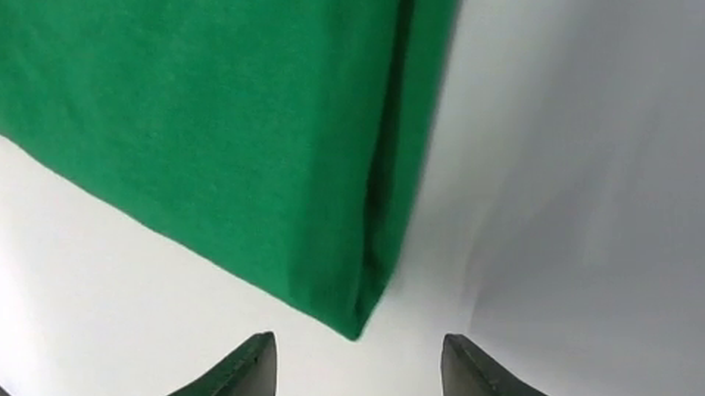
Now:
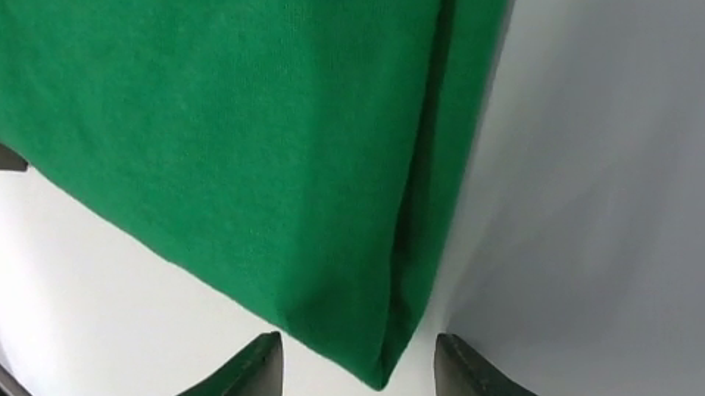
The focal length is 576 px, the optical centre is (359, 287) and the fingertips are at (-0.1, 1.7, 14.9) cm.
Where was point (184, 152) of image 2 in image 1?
[172, 121]
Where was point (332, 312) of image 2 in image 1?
[312, 270]
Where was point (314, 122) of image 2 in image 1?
[293, 87]
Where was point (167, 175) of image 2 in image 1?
[155, 144]
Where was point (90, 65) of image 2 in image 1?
[80, 44]
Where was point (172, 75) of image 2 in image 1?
[161, 49]
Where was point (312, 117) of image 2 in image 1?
[292, 82]
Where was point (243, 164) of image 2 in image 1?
[228, 129]
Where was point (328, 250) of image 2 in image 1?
[310, 207]
